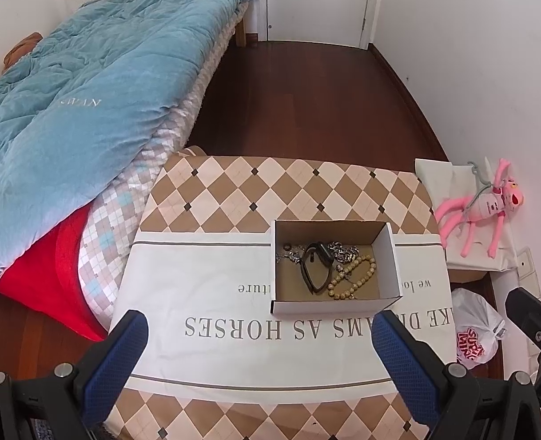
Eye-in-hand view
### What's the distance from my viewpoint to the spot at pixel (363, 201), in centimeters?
Approx. 49.9 cm

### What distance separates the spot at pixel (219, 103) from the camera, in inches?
Approx. 55.3 in

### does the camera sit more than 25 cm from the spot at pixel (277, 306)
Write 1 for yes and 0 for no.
1

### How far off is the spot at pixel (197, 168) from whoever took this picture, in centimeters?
Approx. 53.5 cm

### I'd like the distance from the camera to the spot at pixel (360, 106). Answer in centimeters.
Approx. 143.9 cm

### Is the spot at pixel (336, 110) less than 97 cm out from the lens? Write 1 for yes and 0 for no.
0

